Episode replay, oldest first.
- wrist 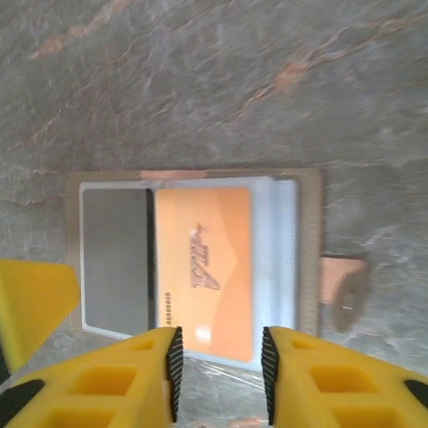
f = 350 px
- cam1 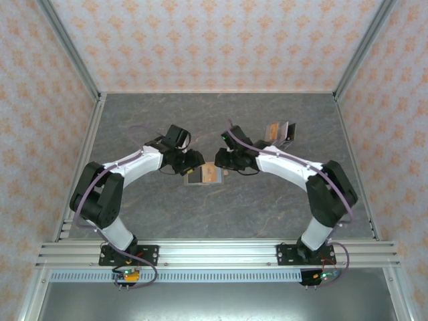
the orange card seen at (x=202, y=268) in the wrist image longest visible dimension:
8.5 centimetres.
